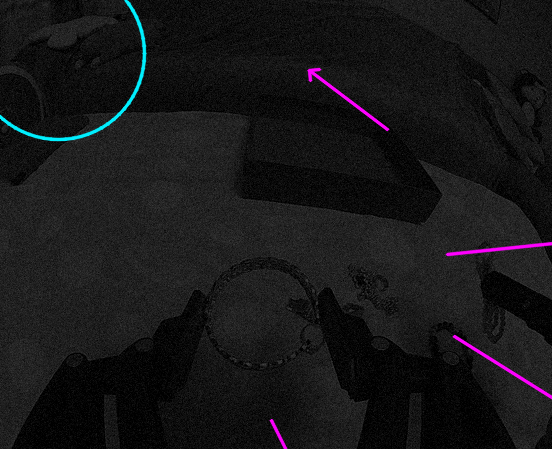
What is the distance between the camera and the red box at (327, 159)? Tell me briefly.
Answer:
Around 36.2 centimetres.
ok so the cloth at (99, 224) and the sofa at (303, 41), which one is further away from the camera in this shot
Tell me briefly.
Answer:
The sofa is the more distant one.
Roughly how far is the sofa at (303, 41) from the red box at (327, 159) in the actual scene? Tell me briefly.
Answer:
Best guess: 95.1 centimetres.
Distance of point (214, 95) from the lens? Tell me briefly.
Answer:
Approximately 75.1 centimetres.
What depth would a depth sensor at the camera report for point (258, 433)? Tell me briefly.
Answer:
Depth: 11.7 centimetres.
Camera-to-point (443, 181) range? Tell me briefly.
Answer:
About 41.8 centimetres.
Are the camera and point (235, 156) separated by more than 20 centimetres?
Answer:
yes
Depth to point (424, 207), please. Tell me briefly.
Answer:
27.3 centimetres.
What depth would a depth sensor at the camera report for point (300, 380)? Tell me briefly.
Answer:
Maybe 14.8 centimetres.
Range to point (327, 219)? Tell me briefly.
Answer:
Maybe 26.7 centimetres.
